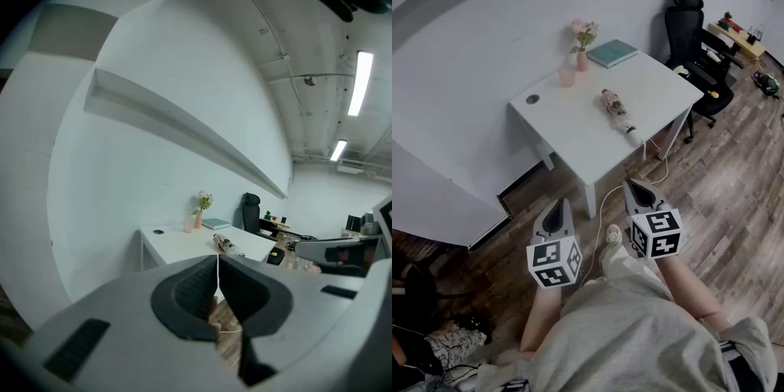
between the surface at (204, 245) and the surface at (305, 207) which is further from camera
(a) the surface at (204, 245) (b) the surface at (305, 207)
(b) the surface at (305, 207)

How far away does the surface at (273, 165) sit from the point where this was shot?
(a) 180cm (b) 293cm
(a) 180cm

How far away from the viewer does the umbrella at (226, 244) sit?
(a) 53cm (b) 159cm (c) 31cm (d) 92cm
(a) 53cm

